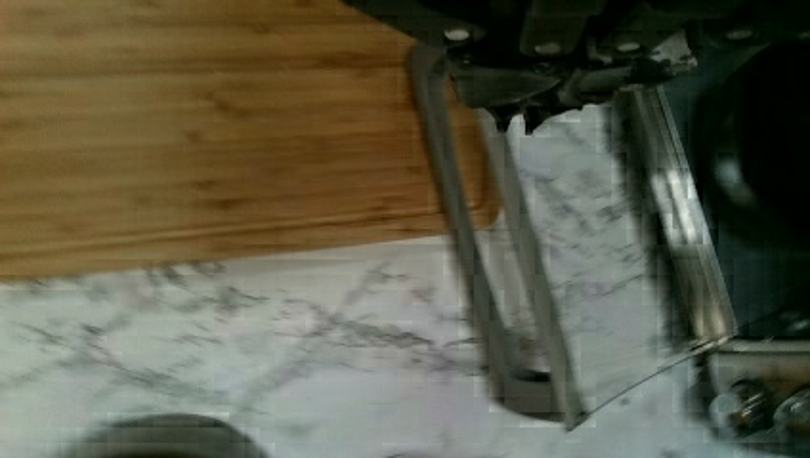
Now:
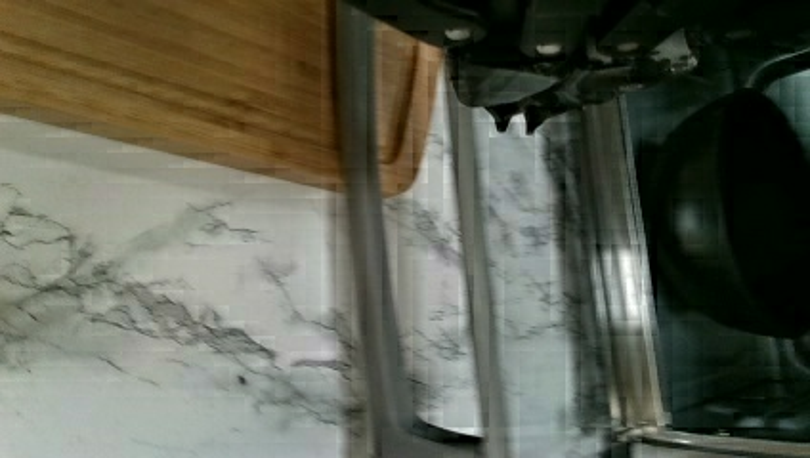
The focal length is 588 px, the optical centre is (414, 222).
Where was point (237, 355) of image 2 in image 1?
[411, 347]
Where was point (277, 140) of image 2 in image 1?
[403, 221]
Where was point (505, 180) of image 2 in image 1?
[574, 180]
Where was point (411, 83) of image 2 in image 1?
[481, 148]
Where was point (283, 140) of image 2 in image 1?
[406, 220]
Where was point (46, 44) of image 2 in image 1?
[276, 216]
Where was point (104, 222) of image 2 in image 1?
[326, 293]
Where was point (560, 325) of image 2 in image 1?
[642, 275]
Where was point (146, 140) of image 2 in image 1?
[335, 244]
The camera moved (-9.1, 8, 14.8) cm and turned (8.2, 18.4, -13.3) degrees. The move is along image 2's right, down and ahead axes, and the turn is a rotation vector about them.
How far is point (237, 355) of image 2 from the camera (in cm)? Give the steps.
Match in image 1: (411, 347)
Lens distortion: small
With the camera's turn undone = (411, 347) rotated by (-8.2, -18.4, 13.3) degrees = (168, 422)
Disparity in x = 168 - 237 = -69 px
Pixels from centre = 168 - 414 = -246 px
Depth = (focal length × move right - pixels from centre × move ahead) / disparity = (588 × (-9.1) - (-246) × 14.8) / (-69) = (-5350.8 - (-3640.8)) / (-69) = -1710 / (-69) = 24.8 cm
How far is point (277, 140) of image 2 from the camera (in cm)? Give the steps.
Match in image 1: (403, 221)
Lens distortion: small
With the camera's turn undone = (403, 221) rotated by (-8.2, -18.4, 13.3) degrees = (197, 282)
Disparity in y = 282 - 140 = 142 px
Pixels from centre = 282 - 222 = 60 px
Depth = (focal length × move down - pixels from centre × move ahead) / disparity = (588 × 8 - 60 × 14.8) / 142 = (4704 - 888) / 142 = 3816 / 142 = 26.9 cm
